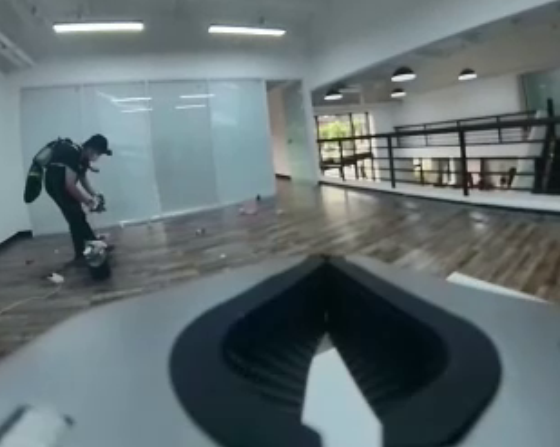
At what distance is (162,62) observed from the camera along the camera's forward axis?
12.648ft

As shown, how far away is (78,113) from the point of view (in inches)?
142.75

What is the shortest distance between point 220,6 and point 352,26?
2267mm

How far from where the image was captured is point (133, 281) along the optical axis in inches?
94.61

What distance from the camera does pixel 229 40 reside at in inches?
162.94

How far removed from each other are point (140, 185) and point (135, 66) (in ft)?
6.38

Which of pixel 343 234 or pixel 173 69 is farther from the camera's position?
pixel 173 69

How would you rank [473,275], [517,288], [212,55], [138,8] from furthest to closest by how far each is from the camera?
[212,55], [138,8], [473,275], [517,288]

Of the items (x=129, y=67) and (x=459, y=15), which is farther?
(x=129, y=67)

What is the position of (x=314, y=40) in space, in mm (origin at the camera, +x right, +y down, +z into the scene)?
(611, -3475, 4418)

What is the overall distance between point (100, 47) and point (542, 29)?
8026mm

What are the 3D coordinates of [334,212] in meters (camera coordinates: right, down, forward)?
(0.708, -0.127, 3.616)

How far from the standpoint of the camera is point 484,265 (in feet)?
5.68

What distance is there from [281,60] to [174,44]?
2.02 meters

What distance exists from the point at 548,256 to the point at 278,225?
9.085 feet

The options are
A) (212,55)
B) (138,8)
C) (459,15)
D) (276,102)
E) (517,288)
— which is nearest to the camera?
(517,288)

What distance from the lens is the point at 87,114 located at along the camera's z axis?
12.106 ft

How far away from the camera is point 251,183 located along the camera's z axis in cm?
500.5

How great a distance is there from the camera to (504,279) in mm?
1512

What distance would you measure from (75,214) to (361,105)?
5178mm

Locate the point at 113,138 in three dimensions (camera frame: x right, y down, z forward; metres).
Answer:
(-2.674, -1.181, 3.931)

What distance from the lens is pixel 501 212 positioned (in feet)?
7.90

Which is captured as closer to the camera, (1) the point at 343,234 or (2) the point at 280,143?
(1) the point at 343,234
